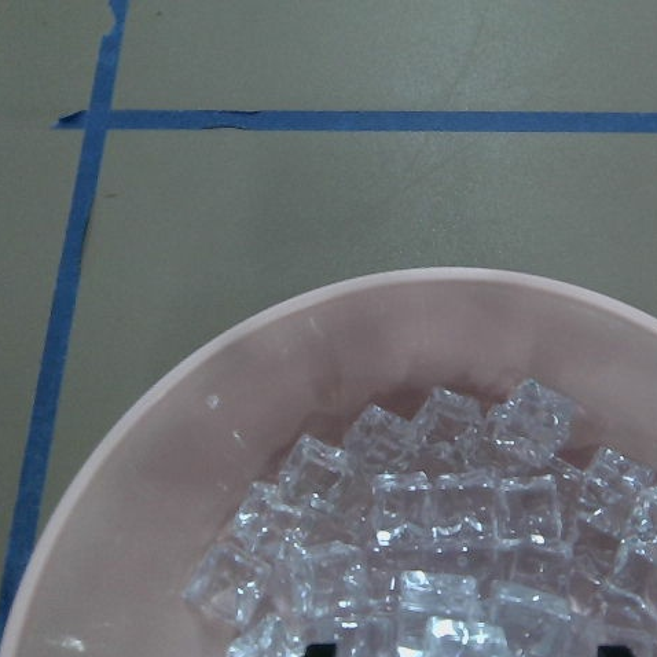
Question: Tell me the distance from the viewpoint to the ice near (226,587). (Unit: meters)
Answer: Depth: 0.201 meters.

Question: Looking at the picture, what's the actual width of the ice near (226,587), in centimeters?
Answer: That'd be about 2.3 centimeters.

